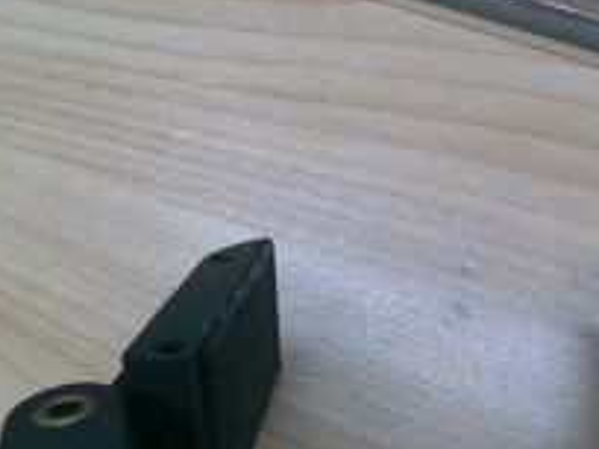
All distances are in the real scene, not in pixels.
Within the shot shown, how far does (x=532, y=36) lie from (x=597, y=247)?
5.6cm

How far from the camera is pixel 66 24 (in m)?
0.160

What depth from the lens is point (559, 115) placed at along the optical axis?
0.418 ft

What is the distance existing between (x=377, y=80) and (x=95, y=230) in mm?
65

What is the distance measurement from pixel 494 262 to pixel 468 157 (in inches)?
0.96

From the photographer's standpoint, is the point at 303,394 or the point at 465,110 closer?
the point at 303,394

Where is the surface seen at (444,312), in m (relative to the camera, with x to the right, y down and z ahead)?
(0.025, 0.015, 0.107)

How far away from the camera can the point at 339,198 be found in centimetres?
12.4

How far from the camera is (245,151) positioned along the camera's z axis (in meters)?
0.133

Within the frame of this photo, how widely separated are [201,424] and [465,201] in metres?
0.073

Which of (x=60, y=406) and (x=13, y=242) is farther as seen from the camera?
(x=13, y=242)

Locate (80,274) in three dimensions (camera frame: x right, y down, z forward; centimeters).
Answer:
(-3.9, 0.9, 12.2)

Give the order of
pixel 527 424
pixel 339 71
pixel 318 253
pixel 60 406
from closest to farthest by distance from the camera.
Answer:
pixel 60 406 < pixel 527 424 < pixel 318 253 < pixel 339 71

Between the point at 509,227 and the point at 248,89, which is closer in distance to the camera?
the point at 509,227

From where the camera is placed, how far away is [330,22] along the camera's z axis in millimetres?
151

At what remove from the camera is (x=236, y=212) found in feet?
0.410

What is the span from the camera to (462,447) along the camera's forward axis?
0.095 metres

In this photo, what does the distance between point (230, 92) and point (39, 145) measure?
1.57 inches

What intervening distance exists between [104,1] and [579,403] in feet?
0.457

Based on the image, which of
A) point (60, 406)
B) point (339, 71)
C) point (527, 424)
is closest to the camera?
point (60, 406)

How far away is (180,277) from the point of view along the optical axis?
119 mm

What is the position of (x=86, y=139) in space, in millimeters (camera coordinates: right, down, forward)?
(-42, -17, 140)

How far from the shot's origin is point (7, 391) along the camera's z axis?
11.1 centimetres
